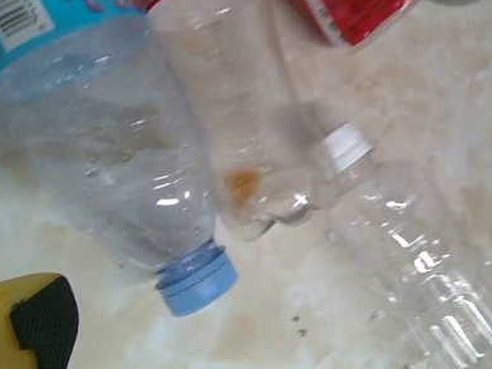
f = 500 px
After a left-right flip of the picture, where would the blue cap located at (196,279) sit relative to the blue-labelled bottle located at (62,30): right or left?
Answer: left
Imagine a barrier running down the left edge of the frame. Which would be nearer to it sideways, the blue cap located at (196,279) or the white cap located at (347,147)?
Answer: the blue cap
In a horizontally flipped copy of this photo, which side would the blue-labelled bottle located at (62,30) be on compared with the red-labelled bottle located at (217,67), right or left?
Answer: right
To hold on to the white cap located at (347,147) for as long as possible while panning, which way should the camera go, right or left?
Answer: right
